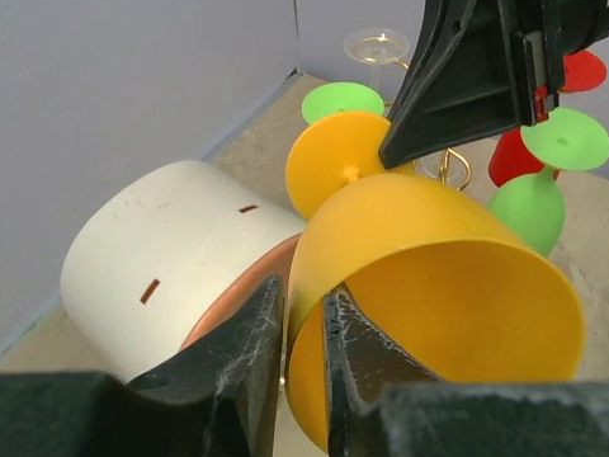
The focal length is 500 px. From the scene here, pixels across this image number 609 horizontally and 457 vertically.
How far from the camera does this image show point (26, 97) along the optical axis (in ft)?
1.852

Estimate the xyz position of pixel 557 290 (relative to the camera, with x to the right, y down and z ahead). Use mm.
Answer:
(78, 19, 148)

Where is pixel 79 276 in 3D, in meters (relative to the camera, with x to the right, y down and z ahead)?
(-0.206, 0.043, 0.463)

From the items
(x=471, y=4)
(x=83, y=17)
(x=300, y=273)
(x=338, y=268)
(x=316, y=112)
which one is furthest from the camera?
(x=83, y=17)

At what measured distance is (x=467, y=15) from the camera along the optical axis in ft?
0.793

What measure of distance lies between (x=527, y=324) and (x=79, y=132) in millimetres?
621

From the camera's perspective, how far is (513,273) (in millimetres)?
166

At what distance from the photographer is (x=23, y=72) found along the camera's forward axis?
551 millimetres

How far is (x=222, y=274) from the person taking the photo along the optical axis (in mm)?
411

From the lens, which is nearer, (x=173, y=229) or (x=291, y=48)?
(x=173, y=229)

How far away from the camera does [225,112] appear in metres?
0.881

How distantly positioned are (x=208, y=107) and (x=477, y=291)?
0.731m

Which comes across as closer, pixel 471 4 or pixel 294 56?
pixel 471 4

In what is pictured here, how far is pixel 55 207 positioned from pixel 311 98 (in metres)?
0.399

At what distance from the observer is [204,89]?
0.813 meters

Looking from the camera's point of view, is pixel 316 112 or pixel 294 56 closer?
pixel 316 112

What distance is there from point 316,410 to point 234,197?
0.339m

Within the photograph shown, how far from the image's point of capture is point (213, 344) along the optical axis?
0.093 meters

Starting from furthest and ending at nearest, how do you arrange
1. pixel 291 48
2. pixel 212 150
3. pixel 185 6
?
pixel 291 48 > pixel 212 150 > pixel 185 6

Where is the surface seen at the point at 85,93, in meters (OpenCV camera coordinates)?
(-0.277, -0.172, 0.628)

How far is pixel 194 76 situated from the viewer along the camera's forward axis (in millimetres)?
781

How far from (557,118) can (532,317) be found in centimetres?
32.2

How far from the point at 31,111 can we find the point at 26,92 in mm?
24
